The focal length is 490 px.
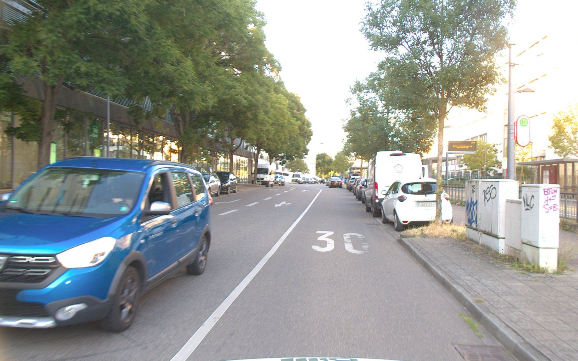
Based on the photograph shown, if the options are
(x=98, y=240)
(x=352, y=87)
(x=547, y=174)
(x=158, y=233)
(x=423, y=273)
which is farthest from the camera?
(x=547, y=174)

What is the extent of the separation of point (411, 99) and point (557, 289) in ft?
22.9

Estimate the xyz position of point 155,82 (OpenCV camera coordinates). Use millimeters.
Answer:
(-3941, -2573, 13849)

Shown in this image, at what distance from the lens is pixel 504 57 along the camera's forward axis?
12512 mm

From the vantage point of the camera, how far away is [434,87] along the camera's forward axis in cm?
1256

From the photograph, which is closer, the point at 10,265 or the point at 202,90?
the point at 10,265

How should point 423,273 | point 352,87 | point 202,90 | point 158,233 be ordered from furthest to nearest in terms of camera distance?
point 352,87
point 202,90
point 423,273
point 158,233

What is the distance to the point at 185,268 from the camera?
21.6 feet

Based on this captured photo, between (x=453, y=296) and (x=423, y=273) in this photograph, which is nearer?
(x=453, y=296)

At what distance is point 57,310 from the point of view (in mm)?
4051

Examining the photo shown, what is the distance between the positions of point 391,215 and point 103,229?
12.5 metres

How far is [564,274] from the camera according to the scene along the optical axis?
7.71 metres

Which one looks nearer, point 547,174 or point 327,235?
point 327,235

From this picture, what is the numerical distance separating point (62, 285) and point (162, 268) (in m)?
1.54

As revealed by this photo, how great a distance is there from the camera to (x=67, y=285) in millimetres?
4124

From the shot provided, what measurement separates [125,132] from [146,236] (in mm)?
26297

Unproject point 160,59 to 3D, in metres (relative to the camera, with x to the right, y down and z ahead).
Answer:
(-3.30, -2.80, 12.04)

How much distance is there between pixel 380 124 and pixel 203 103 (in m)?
10.9

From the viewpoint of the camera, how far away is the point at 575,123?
3907cm

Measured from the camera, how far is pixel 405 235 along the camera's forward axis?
43.6 ft

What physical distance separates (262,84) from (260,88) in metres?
0.32

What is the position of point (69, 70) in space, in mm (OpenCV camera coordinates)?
(-4937, -2255, 10715)

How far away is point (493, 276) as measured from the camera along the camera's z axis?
7.75 meters
